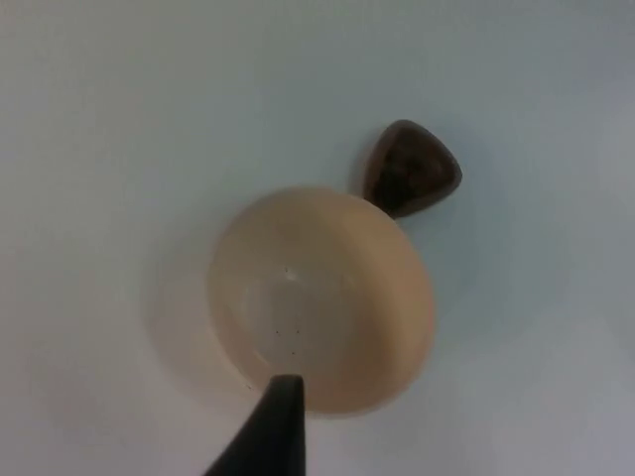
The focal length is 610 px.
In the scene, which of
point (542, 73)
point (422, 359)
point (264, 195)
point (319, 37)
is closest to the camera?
point (422, 359)

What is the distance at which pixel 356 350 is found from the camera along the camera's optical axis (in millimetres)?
425

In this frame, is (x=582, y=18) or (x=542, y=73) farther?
(x=582, y=18)

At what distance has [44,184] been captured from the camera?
407 millimetres

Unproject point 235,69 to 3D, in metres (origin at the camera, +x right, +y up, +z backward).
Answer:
(-0.070, 0.147, -0.502)

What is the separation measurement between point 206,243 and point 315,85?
18.2 centimetres

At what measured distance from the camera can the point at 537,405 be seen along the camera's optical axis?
46.4 centimetres

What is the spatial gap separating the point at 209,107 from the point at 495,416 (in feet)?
1.046

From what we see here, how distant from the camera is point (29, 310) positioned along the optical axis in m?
0.371

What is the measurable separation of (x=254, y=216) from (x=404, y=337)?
13.4 centimetres

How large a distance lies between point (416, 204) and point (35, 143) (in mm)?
278

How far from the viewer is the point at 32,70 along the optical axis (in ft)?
1.443

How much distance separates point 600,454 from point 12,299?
1.403 ft

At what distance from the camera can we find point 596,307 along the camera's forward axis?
0.524m

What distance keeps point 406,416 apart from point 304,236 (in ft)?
0.474

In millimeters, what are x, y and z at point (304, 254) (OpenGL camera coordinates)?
(-12, -4, -432)

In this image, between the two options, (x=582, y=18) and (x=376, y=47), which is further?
(x=582, y=18)

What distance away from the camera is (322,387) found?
0.410 meters

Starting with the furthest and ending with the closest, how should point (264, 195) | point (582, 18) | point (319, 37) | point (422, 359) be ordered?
point (582, 18) > point (319, 37) > point (264, 195) > point (422, 359)

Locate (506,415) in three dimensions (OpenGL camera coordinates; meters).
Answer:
(0.136, -0.123, -0.452)

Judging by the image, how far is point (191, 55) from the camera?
49.3 cm

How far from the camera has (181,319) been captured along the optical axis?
40.0 cm

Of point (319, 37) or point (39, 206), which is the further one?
point (319, 37)
